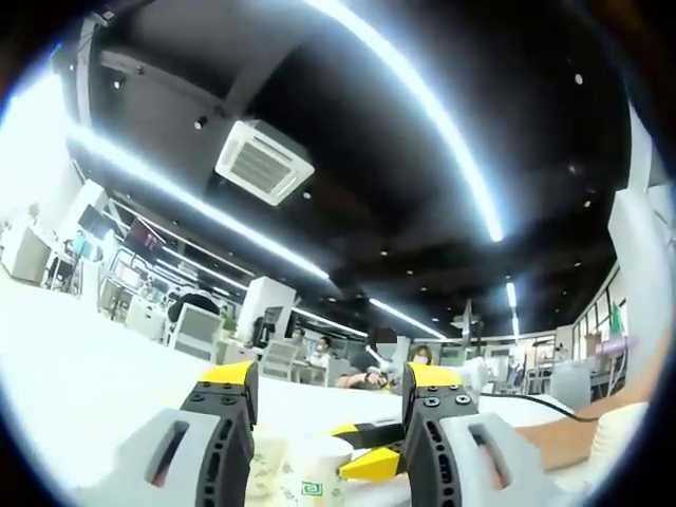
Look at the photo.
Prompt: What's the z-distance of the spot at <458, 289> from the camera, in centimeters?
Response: 389.2

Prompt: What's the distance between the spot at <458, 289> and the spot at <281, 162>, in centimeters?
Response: 379.9

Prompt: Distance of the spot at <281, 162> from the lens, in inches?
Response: 81.4

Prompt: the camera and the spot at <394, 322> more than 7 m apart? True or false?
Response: False

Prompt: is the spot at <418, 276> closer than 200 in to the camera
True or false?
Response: True

